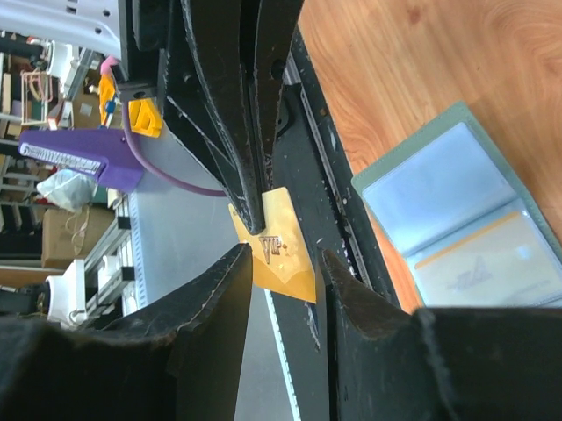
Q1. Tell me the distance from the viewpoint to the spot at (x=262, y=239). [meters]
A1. 0.197 m.

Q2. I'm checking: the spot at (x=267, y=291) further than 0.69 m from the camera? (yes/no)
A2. No.

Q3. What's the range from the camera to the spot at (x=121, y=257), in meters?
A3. 0.814 m.

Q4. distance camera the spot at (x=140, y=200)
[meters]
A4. 0.767 m.

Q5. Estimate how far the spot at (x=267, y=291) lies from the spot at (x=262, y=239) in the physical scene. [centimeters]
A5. 25.0 cm.

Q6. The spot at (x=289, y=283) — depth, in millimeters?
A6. 181 mm.

